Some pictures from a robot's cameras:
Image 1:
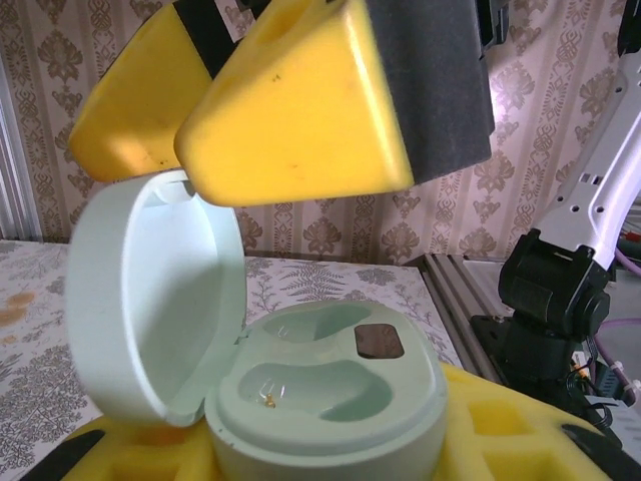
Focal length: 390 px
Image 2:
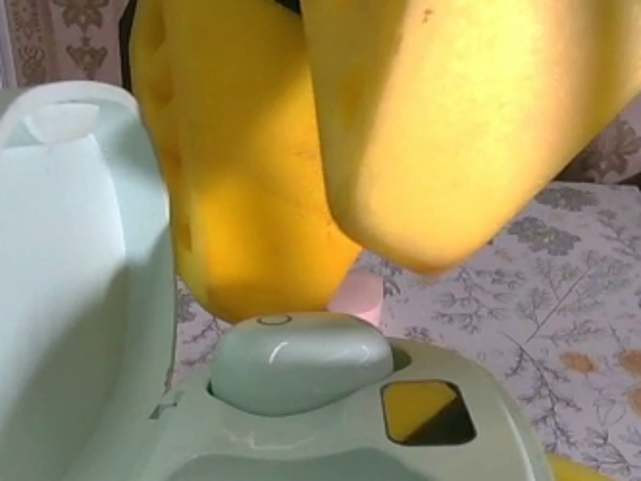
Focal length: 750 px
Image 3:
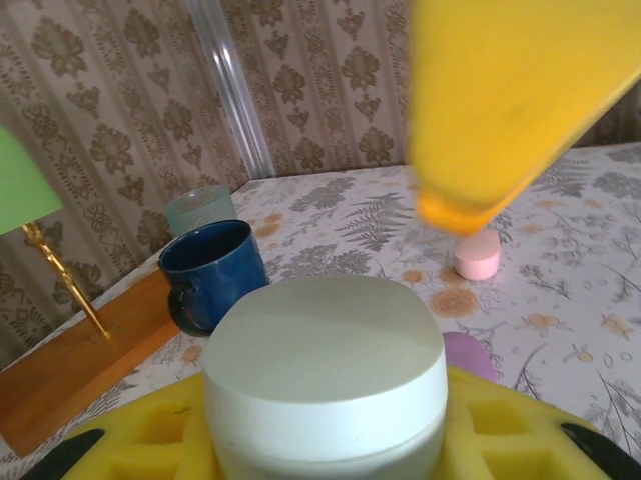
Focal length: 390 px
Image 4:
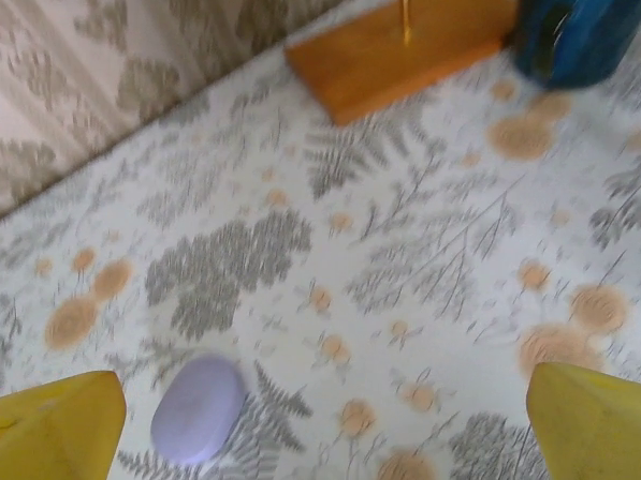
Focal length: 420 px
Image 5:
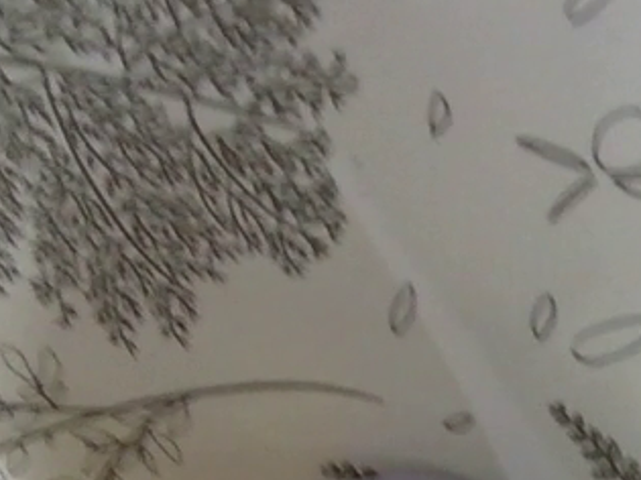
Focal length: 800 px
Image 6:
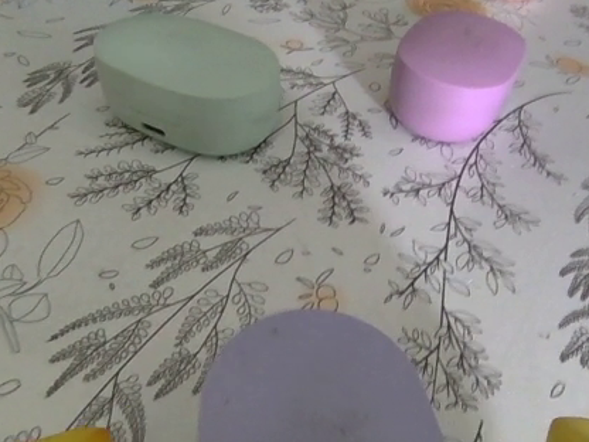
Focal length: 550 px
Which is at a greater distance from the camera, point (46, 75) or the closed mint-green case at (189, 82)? point (46, 75)
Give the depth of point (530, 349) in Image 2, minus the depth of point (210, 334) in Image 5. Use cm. 38.2 centimeters
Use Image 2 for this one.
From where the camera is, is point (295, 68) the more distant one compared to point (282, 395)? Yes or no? yes
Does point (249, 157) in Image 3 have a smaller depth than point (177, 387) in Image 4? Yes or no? no
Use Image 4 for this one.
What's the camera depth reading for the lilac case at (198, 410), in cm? about 22.9 centimeters
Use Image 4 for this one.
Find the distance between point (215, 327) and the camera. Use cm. about 28.4 centimeters
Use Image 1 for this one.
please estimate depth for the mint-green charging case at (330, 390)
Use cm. about 6.2 centimeters
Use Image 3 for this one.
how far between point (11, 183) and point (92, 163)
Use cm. about 31.4 centimeters
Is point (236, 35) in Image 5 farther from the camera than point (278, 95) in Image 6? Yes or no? no
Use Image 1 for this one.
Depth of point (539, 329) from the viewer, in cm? about 38.4 centimeters
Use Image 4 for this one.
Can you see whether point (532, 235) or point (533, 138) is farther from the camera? point (533, 138)
